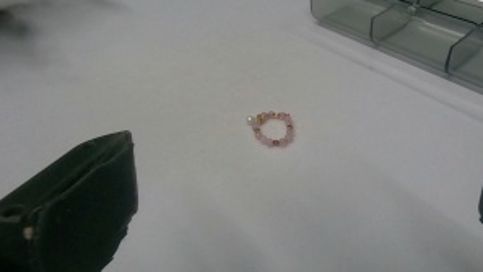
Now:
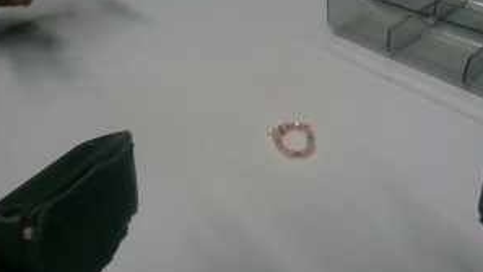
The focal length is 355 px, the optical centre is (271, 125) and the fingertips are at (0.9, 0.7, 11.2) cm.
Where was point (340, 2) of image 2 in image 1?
out of view
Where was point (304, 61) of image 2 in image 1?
[286, 50]
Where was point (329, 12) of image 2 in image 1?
[312, 2]
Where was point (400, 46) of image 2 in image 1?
[384, 36]
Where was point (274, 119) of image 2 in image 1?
[253, 108]
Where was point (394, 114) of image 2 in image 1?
[376, 104]
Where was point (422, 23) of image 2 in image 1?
[405, 13]
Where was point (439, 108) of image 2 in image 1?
[422, 98]
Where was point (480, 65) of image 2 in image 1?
[463, 55]
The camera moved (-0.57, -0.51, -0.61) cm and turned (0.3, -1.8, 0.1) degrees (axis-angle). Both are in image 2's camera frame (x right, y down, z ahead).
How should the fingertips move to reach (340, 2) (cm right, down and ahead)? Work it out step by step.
In image 1: out of view, so can't triangulate
Estimated depth ≈ 27.6 cm
Right of the camera = (x - centre x) * depth / focal length = (340 - 271) * 27.6 / 355 = 5.4 cm
Down from the camera = (y - centre y) * depth / focal length = (2 - 125) * 27.6 / 355 = -9.6 cm
From the fingertips = (right, down, depth) - fingertips = (5.4, -9.6, 27.6) - (0.9, 0.7, 11.2) = (4.5, -10.3, 16.4) cm
If I closed now, would that point be between the fingertips? no
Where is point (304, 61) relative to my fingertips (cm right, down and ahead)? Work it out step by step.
In image 1: (286, 50)
Lens distortion: small
With the camera's turn undone = (286, 50) rotated by (-0.3, 1.8, -0.1) degrees = (297, 52)
Parallax in y = 52 - 61 = -9 px, too small to triangulate
Estimated depth ≈ 28.2 cm
Right of the camera = (x - centre x) * depth / focal length = (304 - 271) * 28.2 / 355 = 2.6 cm
Down from the camera = (y - centre y) * depth / focal length = (61 - 125) * 28.2 / 355 = -5.1 cm
From the fingertips = (right, down, depth) - fingertips = (2.6, -5.1, 28.2) - (0.9, 0.7, 11.2) = (1.7, -5.8, 17.0) cm
If I closed now, would that point be between the fingertips? no
